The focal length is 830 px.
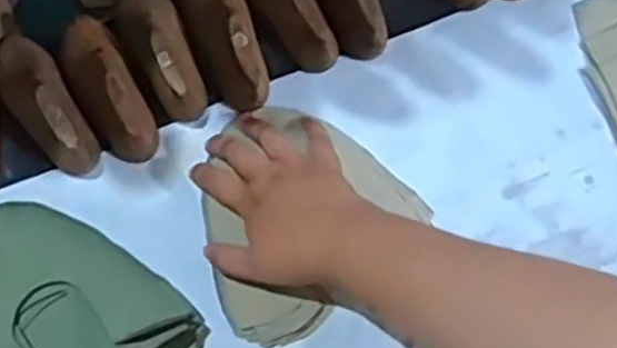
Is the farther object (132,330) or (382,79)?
(382,79)

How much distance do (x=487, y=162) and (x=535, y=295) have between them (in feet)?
0.78

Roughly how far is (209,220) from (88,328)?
0.13 metres

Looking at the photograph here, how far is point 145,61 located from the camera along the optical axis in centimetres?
66.8

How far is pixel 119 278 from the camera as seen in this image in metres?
0.62

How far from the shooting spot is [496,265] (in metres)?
0.50

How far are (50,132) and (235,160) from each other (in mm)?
146

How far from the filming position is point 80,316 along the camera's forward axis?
61.0 centimetres

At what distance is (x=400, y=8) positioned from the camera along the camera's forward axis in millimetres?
733

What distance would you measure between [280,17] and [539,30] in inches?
8.94

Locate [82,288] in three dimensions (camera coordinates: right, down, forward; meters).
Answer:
(-0.171, 0.086, 0.613)

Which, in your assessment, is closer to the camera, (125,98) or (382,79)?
(125,98)

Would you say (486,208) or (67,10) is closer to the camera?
(486,208)

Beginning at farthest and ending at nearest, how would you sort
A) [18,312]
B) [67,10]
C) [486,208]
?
[67,10] > [486,208] > [18,312]

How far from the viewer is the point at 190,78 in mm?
672

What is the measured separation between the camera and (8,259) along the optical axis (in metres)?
0.61

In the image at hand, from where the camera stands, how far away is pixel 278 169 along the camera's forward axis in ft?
2.01

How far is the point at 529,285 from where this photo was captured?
484 millimetres

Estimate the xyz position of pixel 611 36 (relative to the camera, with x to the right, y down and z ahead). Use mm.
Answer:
(258, -117, 738)

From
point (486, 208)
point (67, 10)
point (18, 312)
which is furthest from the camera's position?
point (67, 10)

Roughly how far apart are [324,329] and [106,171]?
0.22 meters

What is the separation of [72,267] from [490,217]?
1.097ft

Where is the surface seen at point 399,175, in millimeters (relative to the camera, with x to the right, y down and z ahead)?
(74, 1, 690)
